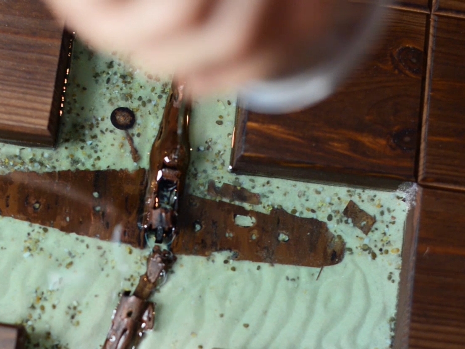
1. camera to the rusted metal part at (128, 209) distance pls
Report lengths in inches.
Roughly 14.5 inches
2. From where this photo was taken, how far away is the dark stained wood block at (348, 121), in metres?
Roughly 0.361 metres
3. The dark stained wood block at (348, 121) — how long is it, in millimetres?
Roughly 86 millimetres
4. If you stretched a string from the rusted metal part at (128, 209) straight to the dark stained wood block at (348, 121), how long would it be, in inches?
Roughly 3.9 inches
